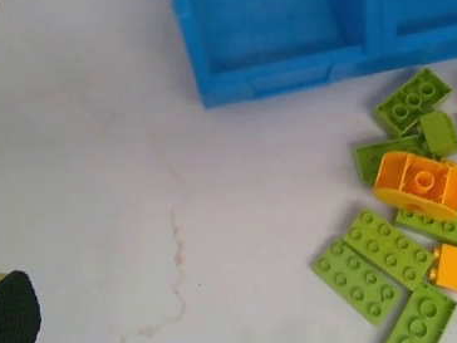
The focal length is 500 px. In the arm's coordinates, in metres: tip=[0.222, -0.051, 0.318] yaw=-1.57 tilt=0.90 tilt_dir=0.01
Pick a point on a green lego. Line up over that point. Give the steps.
Green lego: at (343, 269)
Where the gripper would land: (281, 337)
Offset right in the picture ~ 0.048 m
Offset up in the picture ~ 0.048 m
Picture right, in the arm's axes = (cos(yaw), sin(yaw)) = (cos(-1.57), sin(-1.57)) = (0.001, -1.000)
Picture up, in the arm's axes = (-sin(yaw), cos(yaw)) = (1.000, 0.001)
Move = offset right * picture right + offset up * picture up = 0.048 * (0.001, -1.000) + 0.048 * (1.000, 0.001) = (0.048, -0.048) m
Goal = tip + move = (0.222, -0.051) + (0.048, -0.048) = (0.270, -0.099) m
Distance to move = sqrt(0.048**2 + (-0.048)**2) = 0.068 m
Lined up already (within 0.02 m)? 0.068 >= 0.02, so no
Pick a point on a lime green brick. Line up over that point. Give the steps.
Lime green brick: at (423, 91)
Where the gripper would land: (281, 337)
Offset right in the picture ~ 0.129 m
Offset up in the picture ~ 0.198 m
Picture right, in the arm's axes = (cos(yaw), sin(yaw)) = (cos(-1.57), sin(-1.57)) = (0.001, -1.000)
Picture up, in the arm's axes = (-sin(yaw), cos(yaw)) = (1.000, 0.001)
Move = offset right * picture right + offset up * picture up = 0.129 * (0.001, -1.000) + 0.198 * (1.000, 0.001) = (0.198, -0.129) m
Goal = tip + move = (0.222, -0.051) + (0.198, -0.129) = (0.420, -0.180) m
Distance to move = sqrt(0.198**2 + (-0.129)**2) = 0.236 m
Lined up already (within 0.02 m)? 0.236 >= 0.02, so no
